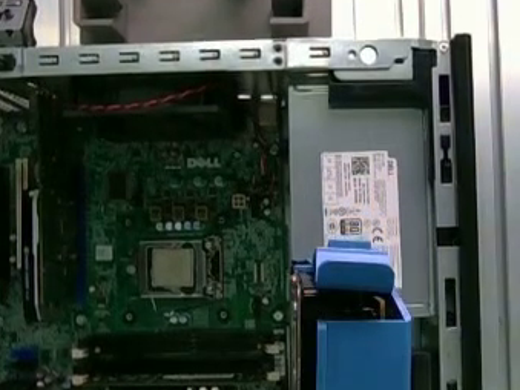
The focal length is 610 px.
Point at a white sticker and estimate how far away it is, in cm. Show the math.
Location: (359, 181)
Endpoints: (325, 221), (398, 218)
Span in the image = √((398 - 325)² + (221 - 218)²) = 73 px
Actual span ≈ 4.1 cm
Depth = focal length × actual span / span in the image = 610 × 4.1 / 73 = 34.3 cm
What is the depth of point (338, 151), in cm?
34.2
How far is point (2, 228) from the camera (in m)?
0.477
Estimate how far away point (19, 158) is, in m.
0.481
